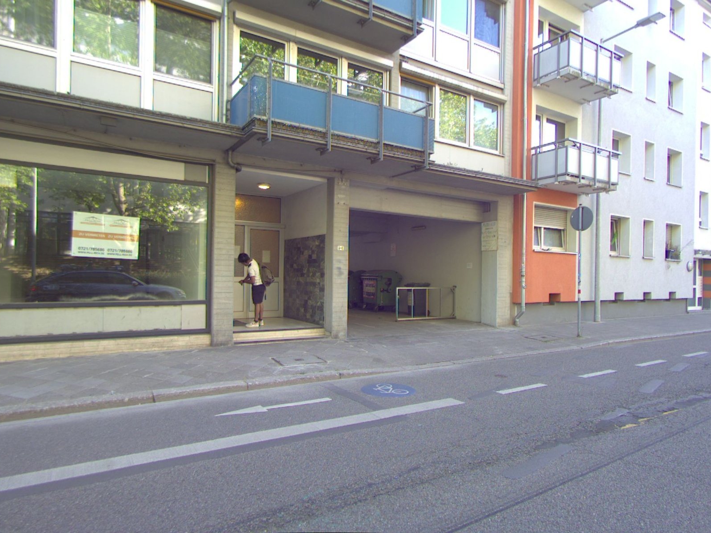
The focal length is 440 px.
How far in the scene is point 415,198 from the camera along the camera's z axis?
11.5 m

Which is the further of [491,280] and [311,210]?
[491,280]

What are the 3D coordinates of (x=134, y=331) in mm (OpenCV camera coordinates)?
(-3834, 1083, 7380)

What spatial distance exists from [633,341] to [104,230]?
455 inches

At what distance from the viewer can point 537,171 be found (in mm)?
12531

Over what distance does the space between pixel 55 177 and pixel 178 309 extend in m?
3.12

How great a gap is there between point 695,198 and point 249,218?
19.3 metres

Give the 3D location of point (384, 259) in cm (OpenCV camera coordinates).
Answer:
(106, -25, 1677)

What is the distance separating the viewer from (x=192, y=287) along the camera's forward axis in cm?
874

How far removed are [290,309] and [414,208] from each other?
161 inches

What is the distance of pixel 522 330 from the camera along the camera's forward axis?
11350 mm

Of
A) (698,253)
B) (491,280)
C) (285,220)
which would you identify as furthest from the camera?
(698,253)

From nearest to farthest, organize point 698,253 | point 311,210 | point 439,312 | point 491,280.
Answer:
point 311,210
point 491,280
point 439,312
point 698,253

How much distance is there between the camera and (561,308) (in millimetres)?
14091

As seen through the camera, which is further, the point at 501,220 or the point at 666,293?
the point at 666,293

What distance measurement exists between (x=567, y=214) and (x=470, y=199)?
2.48 m

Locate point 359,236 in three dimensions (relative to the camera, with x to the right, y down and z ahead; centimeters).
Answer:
(14, -117, 1815)

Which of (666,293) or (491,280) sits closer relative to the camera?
(491,280)

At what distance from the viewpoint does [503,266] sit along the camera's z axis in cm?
1254

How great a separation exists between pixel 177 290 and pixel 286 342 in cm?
358

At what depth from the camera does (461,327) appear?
11.4 metres

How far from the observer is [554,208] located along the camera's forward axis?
1404cm

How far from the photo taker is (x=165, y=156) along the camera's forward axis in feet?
25.1
